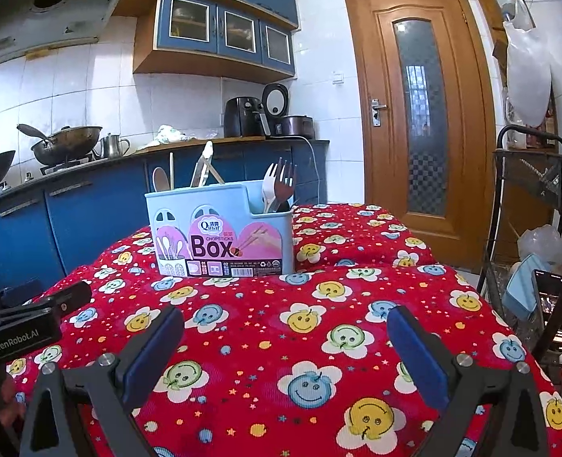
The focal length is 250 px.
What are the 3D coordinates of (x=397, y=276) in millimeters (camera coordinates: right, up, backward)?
(127, -52, -243)

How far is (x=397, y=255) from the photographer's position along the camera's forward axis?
316mm

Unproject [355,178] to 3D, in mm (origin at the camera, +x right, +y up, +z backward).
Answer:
(501, 337, -1590)

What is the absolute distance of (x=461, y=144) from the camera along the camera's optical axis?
108.5cm

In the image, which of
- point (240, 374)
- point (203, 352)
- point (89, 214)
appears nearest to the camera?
point (240, 374)

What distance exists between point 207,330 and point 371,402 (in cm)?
14.3

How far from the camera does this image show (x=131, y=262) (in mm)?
364

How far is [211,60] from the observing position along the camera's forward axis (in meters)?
1.120

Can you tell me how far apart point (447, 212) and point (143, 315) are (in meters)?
1.560

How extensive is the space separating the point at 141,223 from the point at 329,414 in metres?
0.842

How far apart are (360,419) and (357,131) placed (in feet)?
5.354

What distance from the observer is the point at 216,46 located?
41.12 inches

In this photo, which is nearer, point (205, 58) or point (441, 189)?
point (205, 58)

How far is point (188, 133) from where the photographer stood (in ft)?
4.459

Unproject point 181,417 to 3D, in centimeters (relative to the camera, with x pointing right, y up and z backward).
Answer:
(-6.1, -11.3, -10.6)

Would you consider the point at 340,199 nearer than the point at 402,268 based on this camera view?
No

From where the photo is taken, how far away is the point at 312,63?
149.4 cm

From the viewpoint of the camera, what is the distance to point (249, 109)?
4.276 ft

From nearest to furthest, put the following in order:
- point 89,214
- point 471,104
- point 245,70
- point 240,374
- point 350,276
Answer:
1. point 240,374
2. point 350,276
3. point 89,214
4. point 471,104
5. point 245,70

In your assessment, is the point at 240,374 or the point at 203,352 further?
the point at 203,352

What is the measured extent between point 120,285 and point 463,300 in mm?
404

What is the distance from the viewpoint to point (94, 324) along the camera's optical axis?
7.61 inches

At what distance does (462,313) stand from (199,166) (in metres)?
0.357
